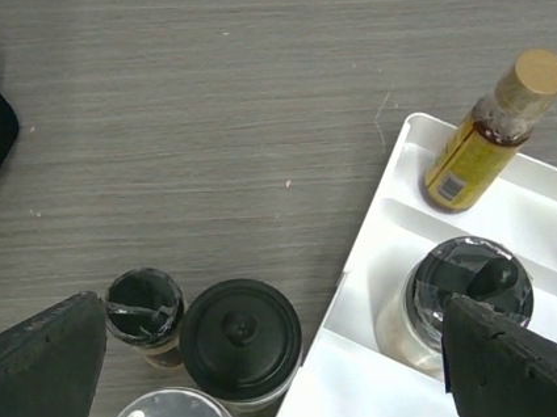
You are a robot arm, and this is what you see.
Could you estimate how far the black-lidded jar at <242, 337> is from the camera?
27.7 centimetres
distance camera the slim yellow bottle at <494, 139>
33.3 centimetres
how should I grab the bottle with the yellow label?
Grip it gently around the body and keep it upright so it doesn't tip or spill.
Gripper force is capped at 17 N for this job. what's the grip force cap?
The grip force cap is 17 N.
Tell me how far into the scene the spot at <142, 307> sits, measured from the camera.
28.7 centimetres
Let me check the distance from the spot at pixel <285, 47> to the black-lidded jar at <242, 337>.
28.4 centimetres
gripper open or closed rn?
Open
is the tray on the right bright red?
No, the tray on the right is white.
